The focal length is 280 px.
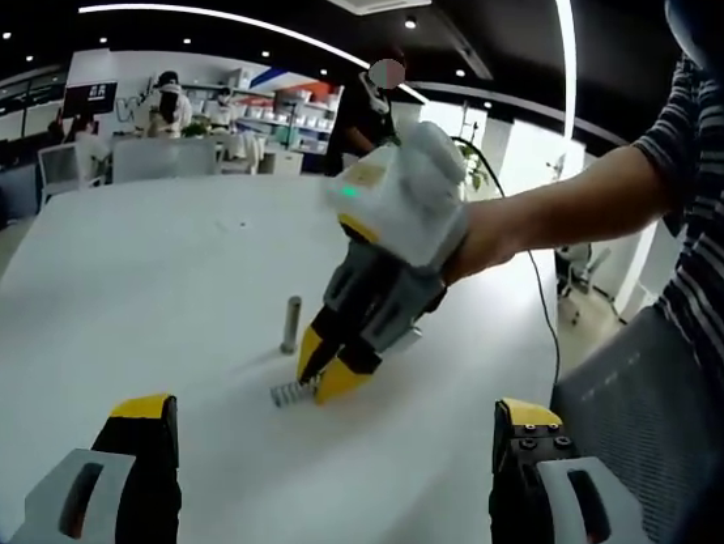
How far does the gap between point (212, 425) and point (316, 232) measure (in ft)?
1.484

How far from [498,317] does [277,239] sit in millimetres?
403

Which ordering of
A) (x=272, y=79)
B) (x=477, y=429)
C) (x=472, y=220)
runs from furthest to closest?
1. (x=272, y=79)
2. (x=477, y=429)
3. (x=472, y=220)

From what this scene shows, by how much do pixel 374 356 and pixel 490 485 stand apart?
0.147 meters

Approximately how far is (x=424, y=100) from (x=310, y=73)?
2525 mm

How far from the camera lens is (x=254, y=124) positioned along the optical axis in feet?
12.772

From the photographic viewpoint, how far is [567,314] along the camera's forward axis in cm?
280.2

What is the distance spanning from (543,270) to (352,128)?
1.172 meters

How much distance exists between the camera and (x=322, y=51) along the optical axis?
395.0cm

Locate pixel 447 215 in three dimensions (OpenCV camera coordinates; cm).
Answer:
(4.6, -3.0, 14.0)

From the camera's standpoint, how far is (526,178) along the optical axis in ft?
13.606

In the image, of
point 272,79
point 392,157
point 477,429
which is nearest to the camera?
point 392,157

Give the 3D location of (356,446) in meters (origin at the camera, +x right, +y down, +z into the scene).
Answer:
(-0.002, 0.126, 0.172)

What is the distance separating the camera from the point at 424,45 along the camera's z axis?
3.290 m

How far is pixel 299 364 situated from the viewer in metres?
0.211

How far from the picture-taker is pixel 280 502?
0.388ft

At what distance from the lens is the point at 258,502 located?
114 millimetres

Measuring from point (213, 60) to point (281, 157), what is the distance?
3152 mm

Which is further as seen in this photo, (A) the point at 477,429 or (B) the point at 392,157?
(A) the point at 477,429

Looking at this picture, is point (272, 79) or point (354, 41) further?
point (272, 79)

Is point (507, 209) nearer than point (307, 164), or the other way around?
point (507, 209)

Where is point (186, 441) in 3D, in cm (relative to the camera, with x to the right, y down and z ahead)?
(-11.6, 11.5, 13.2)

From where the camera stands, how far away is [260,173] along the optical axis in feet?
9.471
